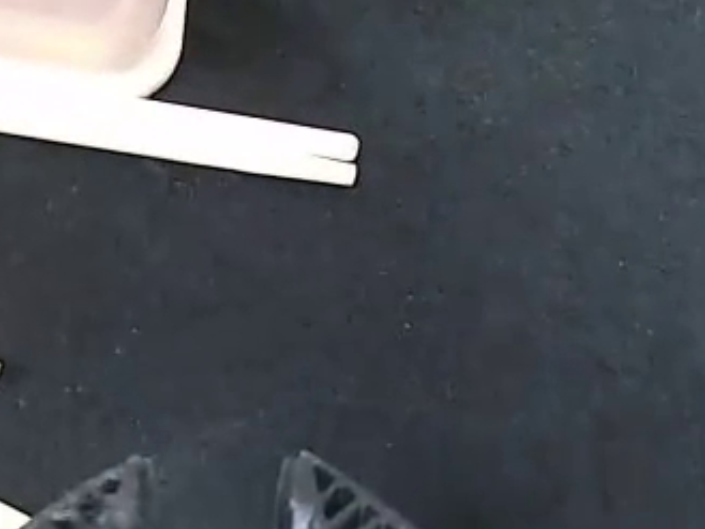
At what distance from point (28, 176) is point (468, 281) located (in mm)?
92

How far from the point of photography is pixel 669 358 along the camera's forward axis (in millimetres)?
210

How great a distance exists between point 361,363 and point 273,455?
2.6cm

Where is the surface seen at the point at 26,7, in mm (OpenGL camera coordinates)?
(-61, 48, -181)

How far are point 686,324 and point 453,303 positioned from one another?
5.0 cm

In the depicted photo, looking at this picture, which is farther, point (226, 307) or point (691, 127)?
point (691, 127)

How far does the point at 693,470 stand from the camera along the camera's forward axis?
0.201 meters

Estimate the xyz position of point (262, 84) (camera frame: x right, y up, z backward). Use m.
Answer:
(-0.020, 0.039, -0.213)

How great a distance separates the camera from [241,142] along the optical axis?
0.206 m

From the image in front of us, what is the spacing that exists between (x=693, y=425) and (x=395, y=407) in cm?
6.2

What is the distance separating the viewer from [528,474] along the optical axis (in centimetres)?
19.2

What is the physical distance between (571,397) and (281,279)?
0.063 metres

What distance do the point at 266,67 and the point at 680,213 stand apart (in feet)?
0.313

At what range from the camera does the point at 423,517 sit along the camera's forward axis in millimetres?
183

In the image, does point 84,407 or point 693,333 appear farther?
point 693,333

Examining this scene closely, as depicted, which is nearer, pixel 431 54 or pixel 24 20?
pixel 24 20

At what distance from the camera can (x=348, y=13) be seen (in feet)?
0.741

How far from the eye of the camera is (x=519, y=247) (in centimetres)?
21.2

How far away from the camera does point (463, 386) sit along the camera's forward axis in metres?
0.196

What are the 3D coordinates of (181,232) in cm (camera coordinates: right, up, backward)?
(-3.4, 0.7, -19.5)

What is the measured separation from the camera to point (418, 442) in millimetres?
189
